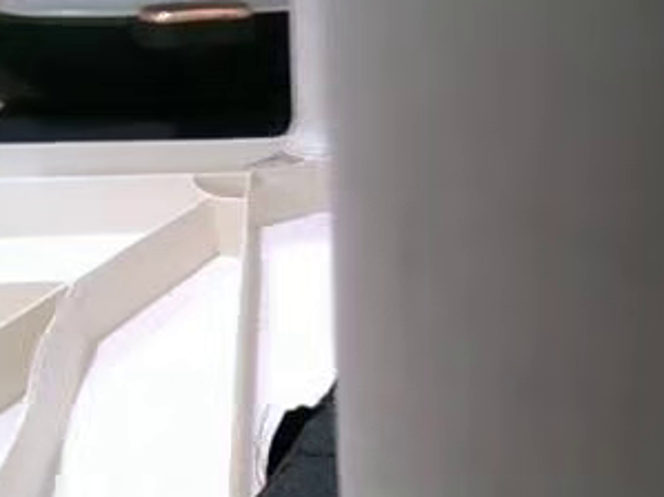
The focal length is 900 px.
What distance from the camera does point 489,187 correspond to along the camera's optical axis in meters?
0.049

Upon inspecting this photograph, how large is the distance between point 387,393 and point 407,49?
0.074 feet

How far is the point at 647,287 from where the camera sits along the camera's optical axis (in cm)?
4.7

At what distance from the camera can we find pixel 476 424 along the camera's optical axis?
5.4 centimetres

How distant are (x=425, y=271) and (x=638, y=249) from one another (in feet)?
0.044

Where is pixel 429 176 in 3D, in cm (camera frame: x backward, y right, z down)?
(-5.2, 0.6, -0.4)

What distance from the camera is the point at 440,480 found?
0.188 feet

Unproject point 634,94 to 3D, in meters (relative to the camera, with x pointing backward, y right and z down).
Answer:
(-0.044, 0.015, -0.008)

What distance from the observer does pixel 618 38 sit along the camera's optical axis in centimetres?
4.4

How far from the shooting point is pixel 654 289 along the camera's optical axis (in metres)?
0.047

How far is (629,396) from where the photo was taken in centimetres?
4.9

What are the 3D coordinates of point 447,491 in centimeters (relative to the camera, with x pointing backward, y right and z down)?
(-5.7, 0.8, 1.6)

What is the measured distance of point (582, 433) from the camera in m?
0.051

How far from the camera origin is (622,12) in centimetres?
4.4
